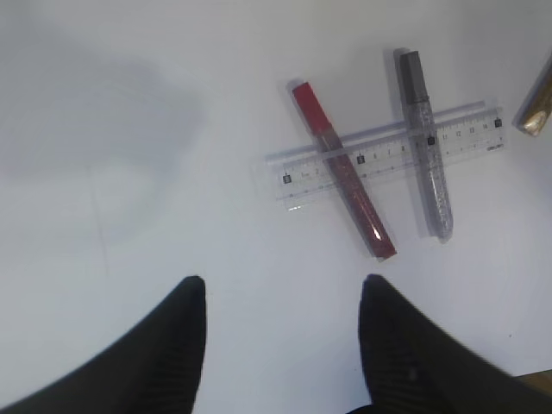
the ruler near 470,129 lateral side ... right
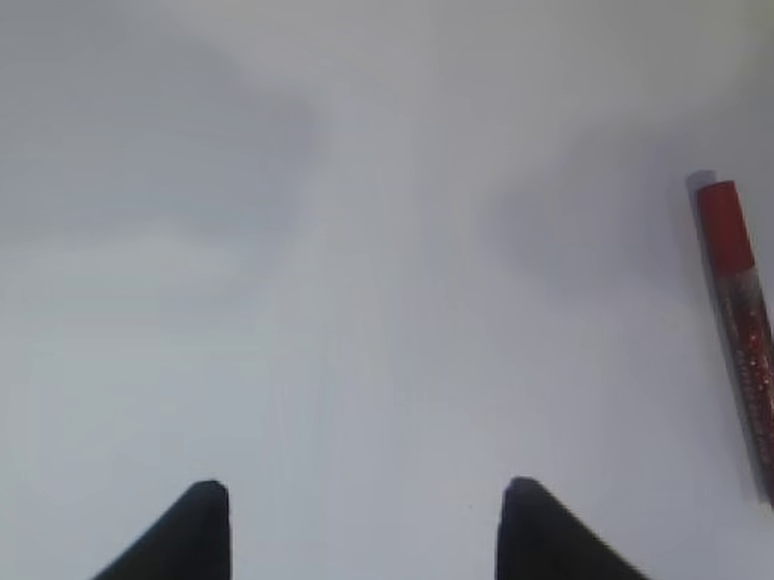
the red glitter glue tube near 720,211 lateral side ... right
